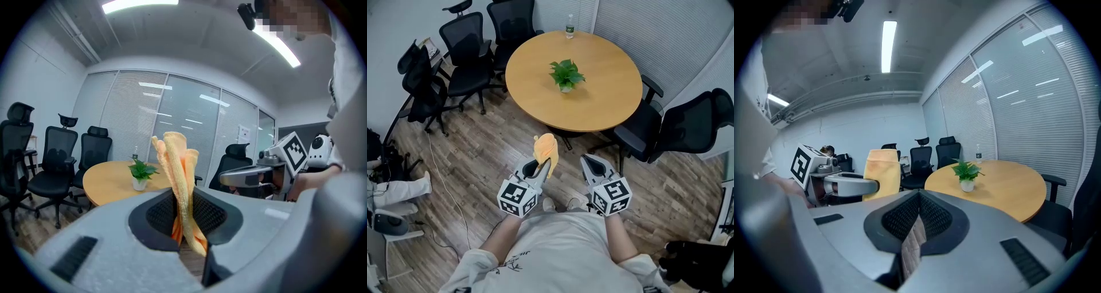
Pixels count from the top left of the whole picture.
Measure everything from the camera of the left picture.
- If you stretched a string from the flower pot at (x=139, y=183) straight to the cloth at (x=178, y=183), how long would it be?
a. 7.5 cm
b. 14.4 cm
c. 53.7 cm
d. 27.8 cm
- c
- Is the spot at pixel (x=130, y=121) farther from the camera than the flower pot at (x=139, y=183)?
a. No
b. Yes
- b
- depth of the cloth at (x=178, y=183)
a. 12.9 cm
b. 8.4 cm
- b
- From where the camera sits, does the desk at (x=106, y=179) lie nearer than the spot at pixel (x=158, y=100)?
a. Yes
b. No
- a
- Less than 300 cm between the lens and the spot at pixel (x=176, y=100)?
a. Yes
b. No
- a
